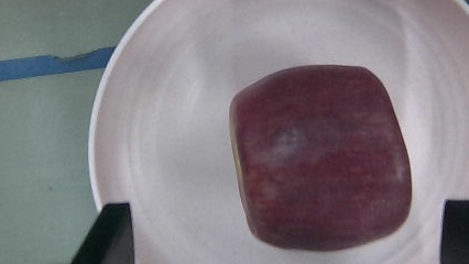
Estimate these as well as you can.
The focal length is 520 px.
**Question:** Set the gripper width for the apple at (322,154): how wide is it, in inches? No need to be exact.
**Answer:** approximately 2 inches

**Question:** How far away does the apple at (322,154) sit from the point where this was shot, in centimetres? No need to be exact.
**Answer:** approximately 17 centimetres

